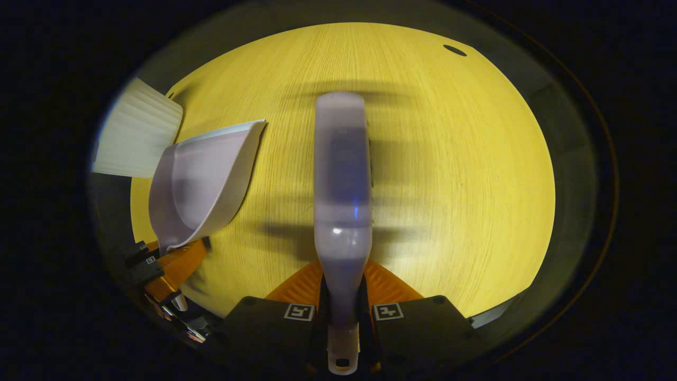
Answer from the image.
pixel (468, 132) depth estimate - 134 millimetres
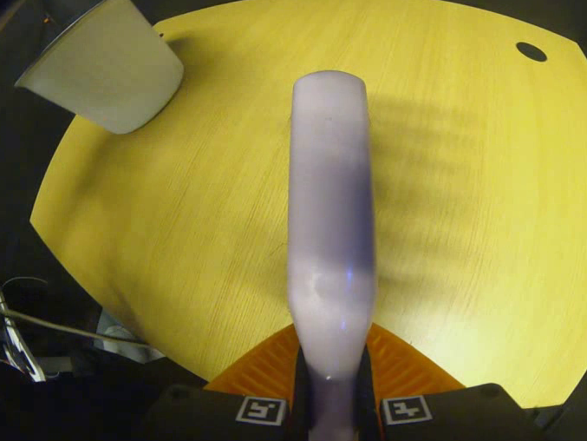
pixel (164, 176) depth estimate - 266 millimetres
